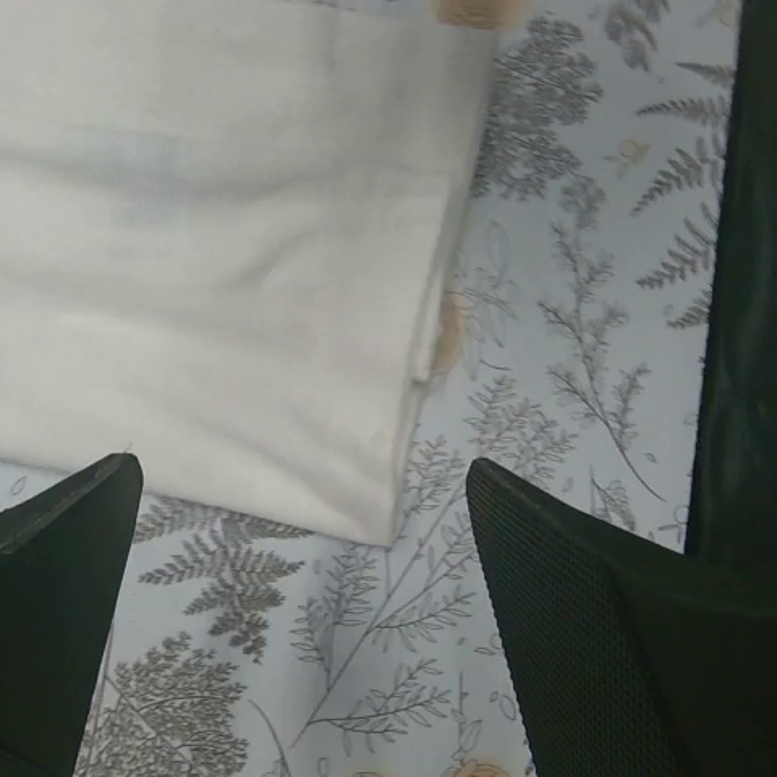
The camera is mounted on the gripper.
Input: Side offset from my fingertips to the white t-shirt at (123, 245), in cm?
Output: Left: 7.2 centimetres.
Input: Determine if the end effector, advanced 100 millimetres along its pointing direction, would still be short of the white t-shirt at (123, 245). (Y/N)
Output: Y.
